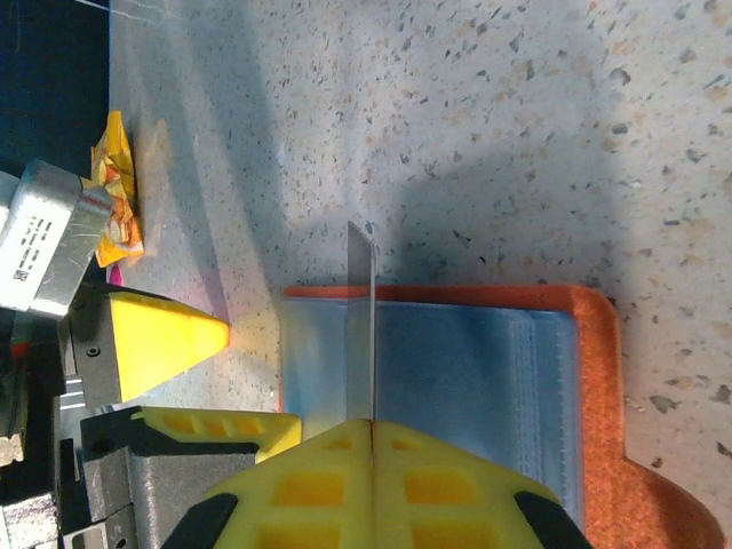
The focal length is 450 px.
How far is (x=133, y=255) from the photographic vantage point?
0.44 m

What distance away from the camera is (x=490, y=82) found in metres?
0.11

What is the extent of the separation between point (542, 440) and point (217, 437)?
0.315ft

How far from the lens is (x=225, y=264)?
0.25m

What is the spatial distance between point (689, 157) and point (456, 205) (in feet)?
0.18

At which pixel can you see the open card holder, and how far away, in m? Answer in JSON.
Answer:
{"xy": [595, 378], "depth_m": 0.092}

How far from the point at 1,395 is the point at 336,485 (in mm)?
128

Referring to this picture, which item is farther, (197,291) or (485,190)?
(197,291)

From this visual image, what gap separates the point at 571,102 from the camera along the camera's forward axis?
3.86 inches

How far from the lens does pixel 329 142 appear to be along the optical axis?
171mm

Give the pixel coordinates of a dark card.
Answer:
[360,326]

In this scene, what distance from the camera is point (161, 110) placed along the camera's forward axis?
1.171 feet

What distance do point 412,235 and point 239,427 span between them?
86mm

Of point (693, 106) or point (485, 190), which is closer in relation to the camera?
point (693, 106)

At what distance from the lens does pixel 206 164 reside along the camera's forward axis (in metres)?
0.28

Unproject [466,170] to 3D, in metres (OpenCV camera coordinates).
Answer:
(0.027, -0.029, 0.121)

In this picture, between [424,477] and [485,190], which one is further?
[485,190]

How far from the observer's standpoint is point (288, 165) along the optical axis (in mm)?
196

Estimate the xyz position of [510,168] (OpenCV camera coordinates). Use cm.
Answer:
(3.5, -2.7, 11.0)
